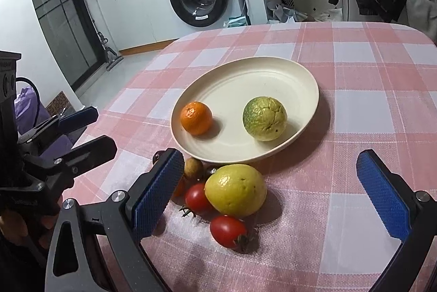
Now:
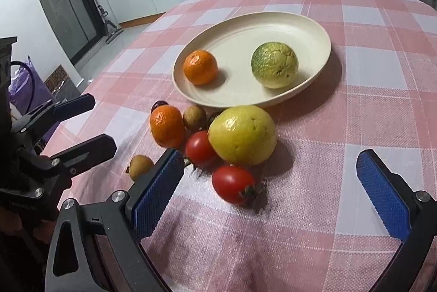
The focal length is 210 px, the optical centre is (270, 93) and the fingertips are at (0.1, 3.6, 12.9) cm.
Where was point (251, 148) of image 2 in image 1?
[241, 205]
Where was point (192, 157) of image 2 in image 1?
[192, 207]
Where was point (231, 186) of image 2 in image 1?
[226, 235]
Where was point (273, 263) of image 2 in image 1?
out of view
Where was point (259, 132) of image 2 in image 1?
[248, 191]
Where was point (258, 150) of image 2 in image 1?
[249, 205]
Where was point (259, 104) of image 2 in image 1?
[250, 161]
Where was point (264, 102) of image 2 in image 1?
[255, 158]
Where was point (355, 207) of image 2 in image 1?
[338, 250]
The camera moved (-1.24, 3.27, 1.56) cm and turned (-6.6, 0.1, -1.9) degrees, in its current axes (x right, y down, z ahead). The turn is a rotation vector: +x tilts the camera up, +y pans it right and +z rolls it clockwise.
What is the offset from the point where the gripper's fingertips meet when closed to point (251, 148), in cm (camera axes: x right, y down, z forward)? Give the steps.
Match in image 1: (241, 205)
Lens distortion: too large to triangulate
Depth ≈ 15.2 cm
Right of the camera = (x - centre x) * depth / focal length = (251 - 270) * 15.2 / 210 = -1.4 cm
Down from the camera = (y - centre y) * depth / focal length = (148 - 93) * 15.2 / 210 = 4.0 cm
Offset = (right, down, depth) - fingertips = (-1.4, 4.0, 15.2) - (0.1, 3.6, 12.9) = (-1.5, 0.4, 2.3) cm
Would the fingertips close on that exact spot? no
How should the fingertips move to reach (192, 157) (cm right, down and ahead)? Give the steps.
Match in image 1: (192, 207)
Lens distortion: too large to triangulate
Depth ≈ 16.6 cm
Right of the camera ≈ -6.7 cm
Down from the camera ≈ 5.5 cm
Offset = (right, down, depth) - fingertips = (-6.7, 5.5, 16.6) - (0.1, 3.6, 12.9) = (-6.8, 1.9, 3.7) cm
Would the fingertips close on that exact spot? no
